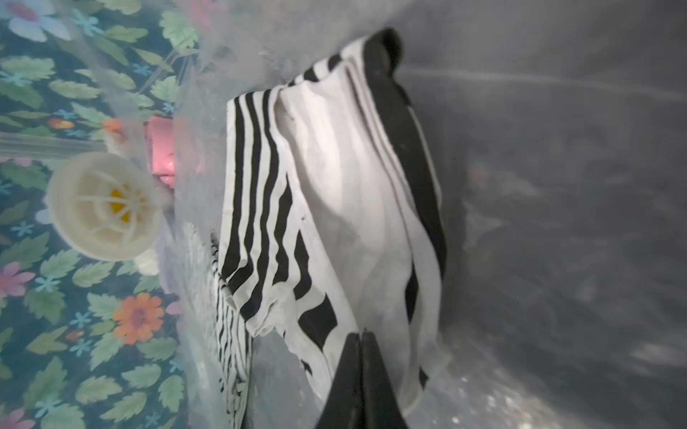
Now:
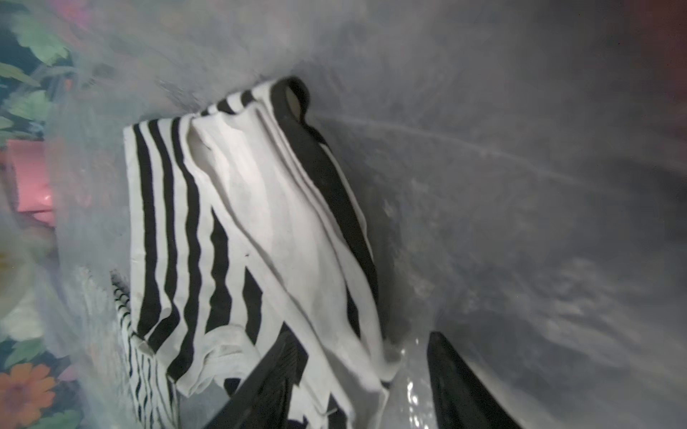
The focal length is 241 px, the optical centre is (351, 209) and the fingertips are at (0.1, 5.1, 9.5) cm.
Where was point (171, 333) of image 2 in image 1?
[245, 280]
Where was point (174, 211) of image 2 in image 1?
[258, 175]
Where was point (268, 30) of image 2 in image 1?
out of view
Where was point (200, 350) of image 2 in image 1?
[267, 299]
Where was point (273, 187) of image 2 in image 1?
[348, 155]
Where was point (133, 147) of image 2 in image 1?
[233, 117]
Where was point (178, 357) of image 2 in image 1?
[249, 301]
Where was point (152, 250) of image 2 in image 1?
[238, 208]
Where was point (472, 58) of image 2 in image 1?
out of view
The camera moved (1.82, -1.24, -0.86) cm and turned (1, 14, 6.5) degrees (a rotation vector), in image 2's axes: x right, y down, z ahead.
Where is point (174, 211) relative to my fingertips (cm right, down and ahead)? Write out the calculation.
Same point in image 1: (258, 175)
Lens distortion: small, but non-square pixels can throw off triangulation
Depth by eye ~ 17.7 cm
Right of the camera = (x - centre x) * depth / focal length = (174 - 351) * 17.7 / 241 = -13.0 cm
Down from the camera = (y - centre y) * depth / focal length = (211 - 209) * 17.7 / 241 = 0.1 cm
From the fingertips = (right, down, depth) - fingertips = (-13.0, 0.1, 17.7) - (0.1, 5.1, 9.5) = (-13.1, -5.0, 8.2) cm
Would the fingertips close on that exact spot? no
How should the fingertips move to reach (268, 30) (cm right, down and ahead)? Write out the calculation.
Same point in image 1: out of view, so can't triangulate
Depth by eye ~ 13.5 cm
Right of the camera ~ -4.7 cm
Down from the camera ~ -9.4 cm
From the fingertips = (right, down, depth) - fingertips = (-4.7, -9.4, 13.5) - (0.1, 5.1, 9.5) = (-4.8, -14.5, 4.0) cm
Would the fingertips close on that exact spot? no
